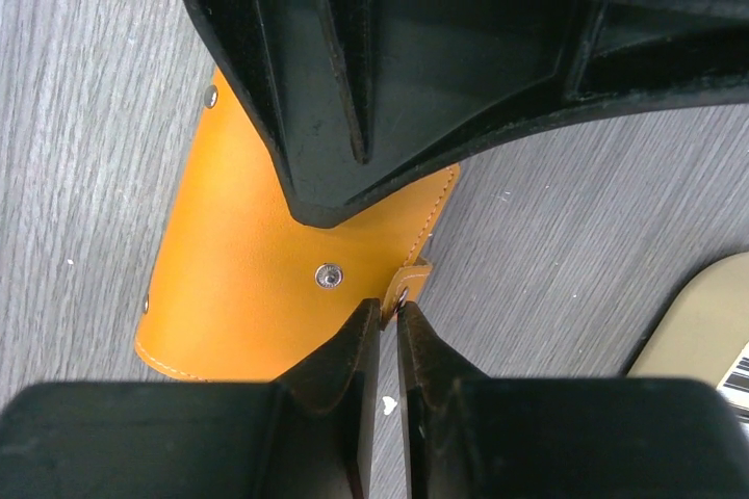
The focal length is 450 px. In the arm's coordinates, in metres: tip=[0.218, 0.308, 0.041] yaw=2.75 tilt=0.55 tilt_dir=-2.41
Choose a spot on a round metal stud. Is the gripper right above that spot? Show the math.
Round metal stud: pixel (328, 276)
Going straight down, the gripper lands at: (368, 274)
Offset right in the image ≈ -0.018 m
Offset up in the image ≈ 0.012 m
Image right, in the arm's axes = (cos(yaw), sin(yaw)) = (cos(2.75), sin(2.75)) = (-0.924, 0.382)
Image up, in the arm's axes = (-sin(yaw), cos(yaw)) = (-0.382, -0.924)
Move = offset right × image right + offset up × image up = -0.018 × (-0.924, 0.382) + 0.012 × (-0.382, -0.924) = (0.012, -0.018) m
Goal = tip + move = (0.218, 0.308) + (0.012, -0.018) = (0.230, 0.290) m
Distance to move = √(0.012² + (-0.018)²) = 0.022 m
Lined up (within 0.02 m)? 0.022 ≥ 0.02, so no
